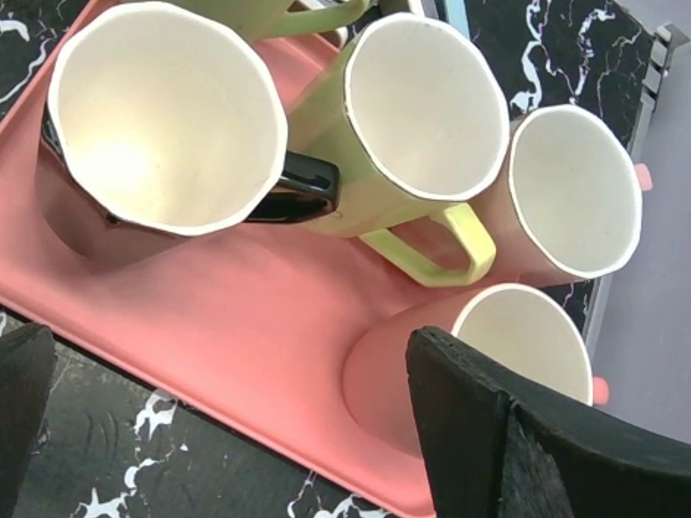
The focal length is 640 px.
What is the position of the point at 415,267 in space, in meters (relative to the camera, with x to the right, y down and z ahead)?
(0.033, 0.004, 0.321)

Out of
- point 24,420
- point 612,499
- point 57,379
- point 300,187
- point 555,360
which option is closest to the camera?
point 612,499

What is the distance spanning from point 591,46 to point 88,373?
44.6cm

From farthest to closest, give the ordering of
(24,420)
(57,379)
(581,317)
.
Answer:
1. (581,317)
2. (57,379)
3. (24,420)

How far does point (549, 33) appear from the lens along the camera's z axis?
1.635ft

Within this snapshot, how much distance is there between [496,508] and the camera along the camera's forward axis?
0.325 ft

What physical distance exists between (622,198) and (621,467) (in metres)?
0.282

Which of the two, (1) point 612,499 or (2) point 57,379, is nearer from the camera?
(1) point 612,499

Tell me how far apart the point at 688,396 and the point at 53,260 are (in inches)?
15.46

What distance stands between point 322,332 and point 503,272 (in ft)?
0.340

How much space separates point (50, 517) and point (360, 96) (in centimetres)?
23.4

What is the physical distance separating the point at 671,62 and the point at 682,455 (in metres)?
0.594

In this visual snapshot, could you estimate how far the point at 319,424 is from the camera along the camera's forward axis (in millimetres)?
339

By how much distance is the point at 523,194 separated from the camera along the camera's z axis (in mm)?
343

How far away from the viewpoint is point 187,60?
9.11 inches

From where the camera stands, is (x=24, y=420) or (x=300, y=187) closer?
(x=24, y=420)

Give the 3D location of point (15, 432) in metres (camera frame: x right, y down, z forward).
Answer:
(-0.065, 0.034, 0.117)

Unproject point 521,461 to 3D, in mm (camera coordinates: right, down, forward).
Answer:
(24, 28, 91)

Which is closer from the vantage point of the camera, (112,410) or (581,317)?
(112,410)

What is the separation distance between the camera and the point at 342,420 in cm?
34.6

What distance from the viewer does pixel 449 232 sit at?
0.288 m

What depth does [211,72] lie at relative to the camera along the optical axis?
0.235 metres

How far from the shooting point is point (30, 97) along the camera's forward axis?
28.4cm
